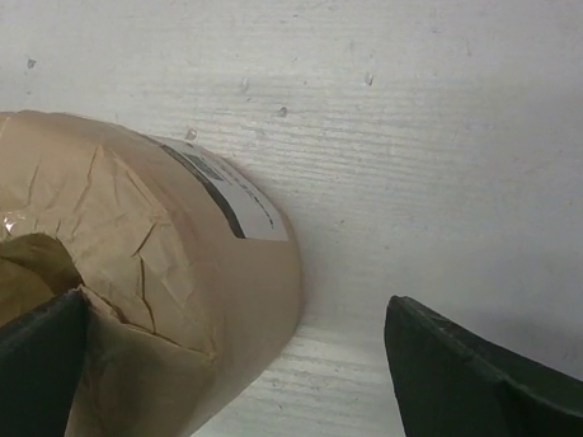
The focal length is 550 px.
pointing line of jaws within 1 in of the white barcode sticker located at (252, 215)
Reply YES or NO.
YES

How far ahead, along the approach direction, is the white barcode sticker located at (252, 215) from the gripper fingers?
42 mm

